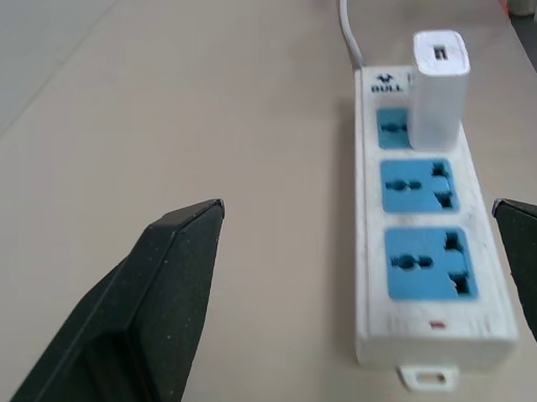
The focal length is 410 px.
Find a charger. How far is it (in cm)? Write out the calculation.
Location: (440, 89)
Edge pixels: (435, 147), (442, 31)
Apparent size = sqrt((442 - 435)^2 + (147 - 31)^2) = 116 px
Physical size ≈ 5.6 cm
Depth = focal length * physical size / apparent size = 410 * 5.6 / 116 = 19.8 cm
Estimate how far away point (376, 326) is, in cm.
15.3
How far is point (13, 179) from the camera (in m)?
0.267
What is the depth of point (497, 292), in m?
0.156
